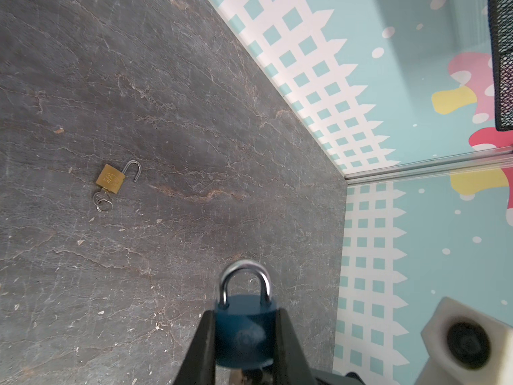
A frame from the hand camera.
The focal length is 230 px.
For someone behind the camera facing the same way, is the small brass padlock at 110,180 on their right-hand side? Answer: no
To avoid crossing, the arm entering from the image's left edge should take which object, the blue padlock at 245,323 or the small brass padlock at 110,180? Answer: the small brass padlock
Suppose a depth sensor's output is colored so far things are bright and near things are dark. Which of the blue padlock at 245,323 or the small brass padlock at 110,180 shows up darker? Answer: the blue padlock
